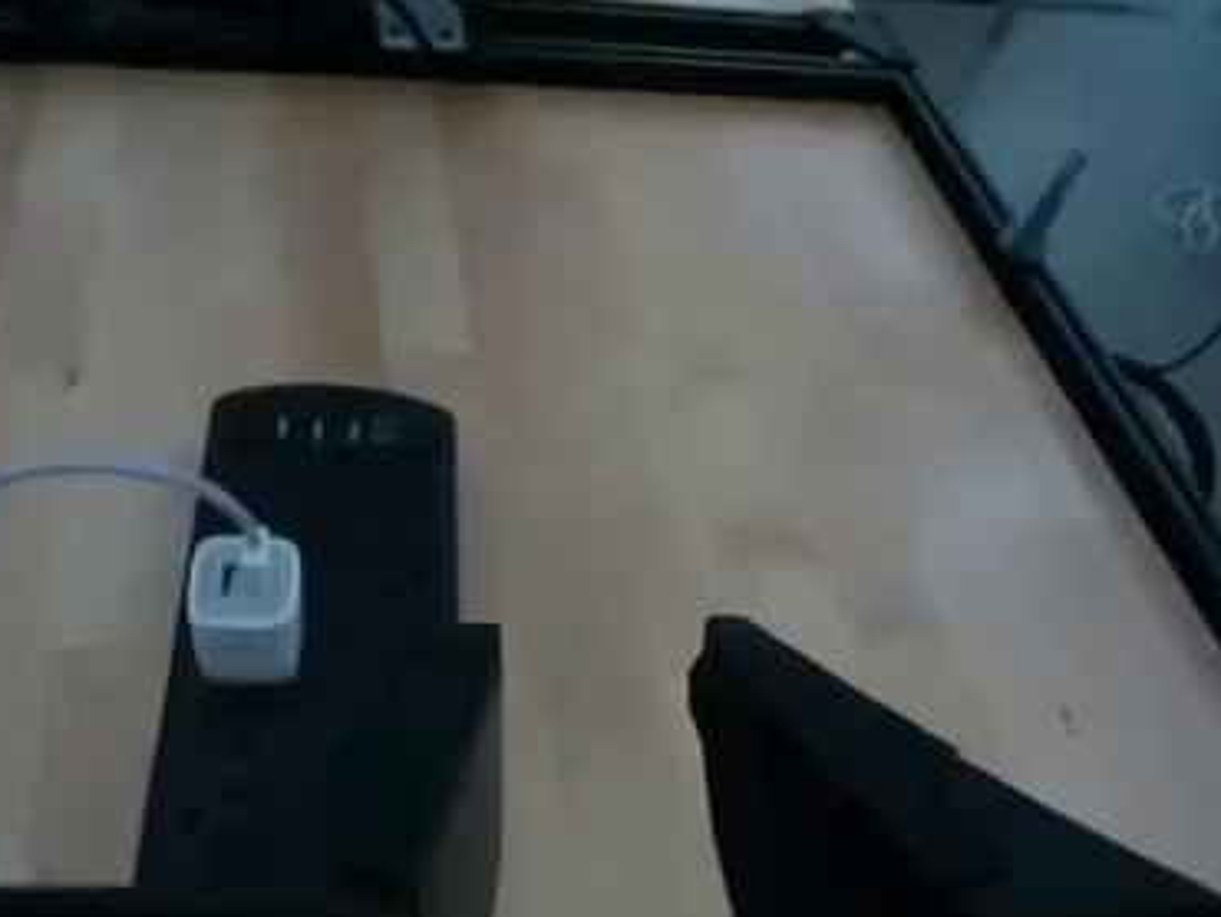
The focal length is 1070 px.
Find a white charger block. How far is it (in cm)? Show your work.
Position in the image: (239, 582)
Edges: (244, 539), (244, 684)
Apparent span = 684 − 539 = 145 px
Physical span ≈ 4.8 cm
Distance = focal length × physical span / apparent span = 1070 × 4.8 / 145 = 35.4 cm
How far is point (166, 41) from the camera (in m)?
0.594
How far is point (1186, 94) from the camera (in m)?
2.733
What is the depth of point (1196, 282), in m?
2.223
